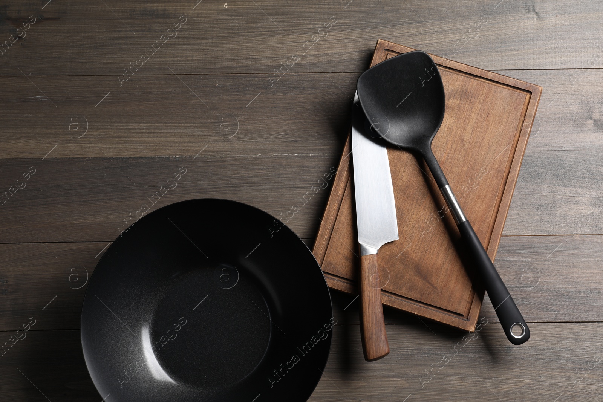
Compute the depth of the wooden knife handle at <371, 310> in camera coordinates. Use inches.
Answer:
21.9
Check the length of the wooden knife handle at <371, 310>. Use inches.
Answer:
4.8
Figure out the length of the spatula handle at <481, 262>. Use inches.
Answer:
10.0
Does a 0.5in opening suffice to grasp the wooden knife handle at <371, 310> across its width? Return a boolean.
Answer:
False
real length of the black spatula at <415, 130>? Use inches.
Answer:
15.4
